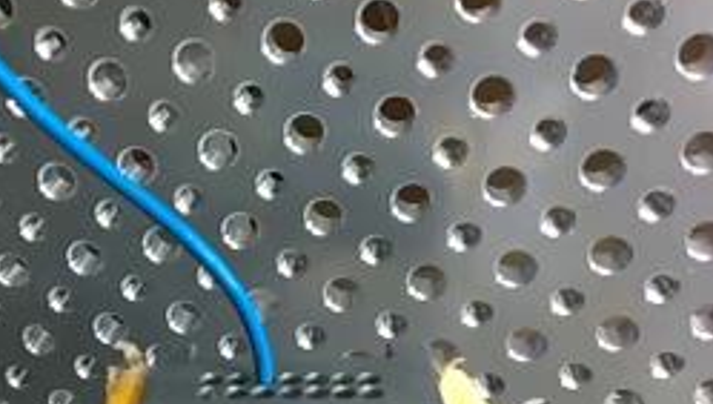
Is the surface at (x=622, y=270) more than 10 cm from where the picture was taken? Yes
Is the surface at (x=617, y=276) more than 40 cm from where the picture was taken? No
Is the surface at (x=579, y=167) more than 34 cm from where the picture was taken? No
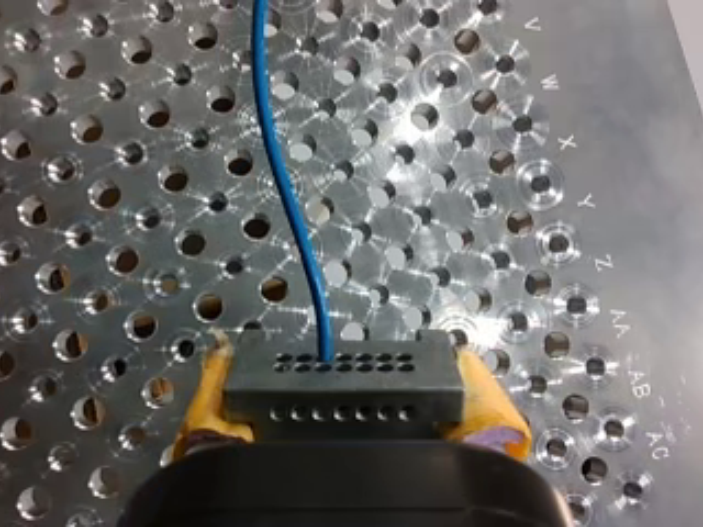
Is the table at pixel (x=29, y=220) more than 10 cm from where the picture was taken? Yes
Is the surface at (x=240, y=427) more than 7 cm from where the picture was taken? Yes
Is the surface at (x=491, y=152) more than 50 cm from where the picture was taken? No
